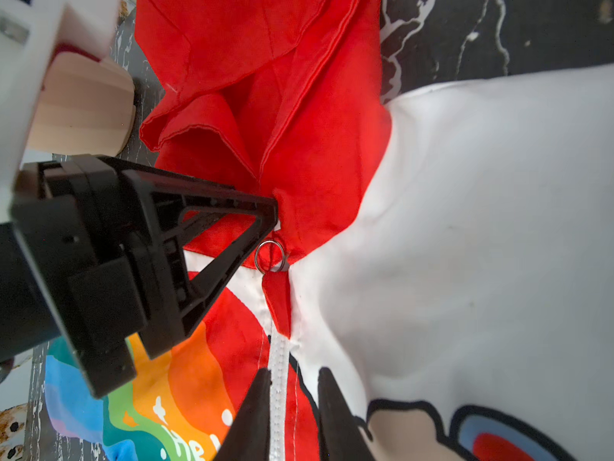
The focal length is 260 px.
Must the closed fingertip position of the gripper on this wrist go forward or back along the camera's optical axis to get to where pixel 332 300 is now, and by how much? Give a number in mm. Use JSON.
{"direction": "forward", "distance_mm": 34}

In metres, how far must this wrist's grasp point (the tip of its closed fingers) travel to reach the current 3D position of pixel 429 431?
0.06

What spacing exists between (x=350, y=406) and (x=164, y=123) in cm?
20.3

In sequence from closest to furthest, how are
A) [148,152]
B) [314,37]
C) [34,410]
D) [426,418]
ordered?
[426,418]
[314,37]
[148,152]
[34,410]

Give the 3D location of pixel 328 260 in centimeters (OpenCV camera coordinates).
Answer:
(1.0, 1.4, 13.1)

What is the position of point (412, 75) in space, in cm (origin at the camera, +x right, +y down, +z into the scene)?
(4.9, -6.8, 12.5)

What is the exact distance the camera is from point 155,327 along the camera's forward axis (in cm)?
9.0

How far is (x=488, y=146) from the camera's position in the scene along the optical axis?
0.338 ft

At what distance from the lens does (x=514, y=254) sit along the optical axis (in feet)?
0.32

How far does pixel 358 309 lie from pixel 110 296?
9.8 cm

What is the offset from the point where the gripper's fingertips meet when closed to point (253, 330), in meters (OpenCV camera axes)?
(-0.029, 0.005, 0.061)

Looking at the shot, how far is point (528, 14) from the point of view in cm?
10.4

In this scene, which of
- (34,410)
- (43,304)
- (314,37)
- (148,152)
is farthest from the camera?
(34,410)

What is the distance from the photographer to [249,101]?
0.17 meters

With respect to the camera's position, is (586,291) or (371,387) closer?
(586,291)

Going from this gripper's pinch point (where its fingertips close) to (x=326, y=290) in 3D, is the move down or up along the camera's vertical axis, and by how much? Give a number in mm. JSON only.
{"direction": "up", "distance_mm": 23}

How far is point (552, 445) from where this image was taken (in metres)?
0.09

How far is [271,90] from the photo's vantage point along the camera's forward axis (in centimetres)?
16.6

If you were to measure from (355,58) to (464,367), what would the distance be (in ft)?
0.43

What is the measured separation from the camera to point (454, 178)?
0.352 feet

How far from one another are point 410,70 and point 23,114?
0.15 m

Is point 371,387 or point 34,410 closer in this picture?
point 371,387

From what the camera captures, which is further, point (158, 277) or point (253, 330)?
point (253, 330)

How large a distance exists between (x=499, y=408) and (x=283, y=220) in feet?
0.37

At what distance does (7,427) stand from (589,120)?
3.026 ft

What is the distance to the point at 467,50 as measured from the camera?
11.3 centimetres

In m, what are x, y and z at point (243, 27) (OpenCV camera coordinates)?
(-0.040, -0.117, 0.159)
